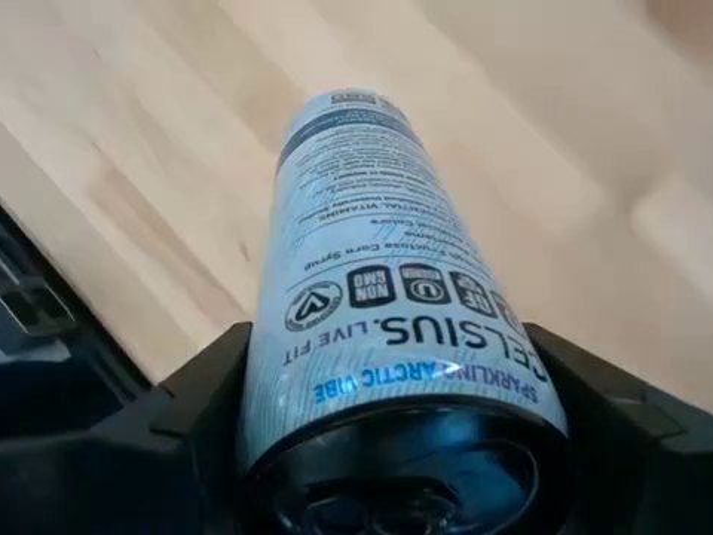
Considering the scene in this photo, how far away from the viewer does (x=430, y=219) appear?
9.8 cm

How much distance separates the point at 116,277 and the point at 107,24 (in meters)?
0.19

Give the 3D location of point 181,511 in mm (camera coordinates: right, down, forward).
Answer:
(-19, 27, 52)

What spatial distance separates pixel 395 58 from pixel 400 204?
0.853 feet

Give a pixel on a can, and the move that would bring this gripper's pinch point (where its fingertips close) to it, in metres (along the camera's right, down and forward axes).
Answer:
(388, 297), offset (-0.004, -0.014, -0.033)

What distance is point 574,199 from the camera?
1.025 feet

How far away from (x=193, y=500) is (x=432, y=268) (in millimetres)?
50

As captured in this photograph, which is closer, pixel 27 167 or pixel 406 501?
pixel 406 501

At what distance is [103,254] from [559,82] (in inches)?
13.80

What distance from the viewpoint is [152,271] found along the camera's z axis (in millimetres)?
365

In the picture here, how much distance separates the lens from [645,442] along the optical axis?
61 mm

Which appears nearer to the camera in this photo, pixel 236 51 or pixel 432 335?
pixel 432 335

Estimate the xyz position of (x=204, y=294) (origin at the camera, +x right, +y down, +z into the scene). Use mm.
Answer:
(-114, 20, 359)

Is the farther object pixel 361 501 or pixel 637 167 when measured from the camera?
pixel 637 167

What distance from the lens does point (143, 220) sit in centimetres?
36.4

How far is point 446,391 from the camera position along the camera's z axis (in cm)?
6.2

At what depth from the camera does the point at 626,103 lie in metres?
0.30

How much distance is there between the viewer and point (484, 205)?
0.32 metres
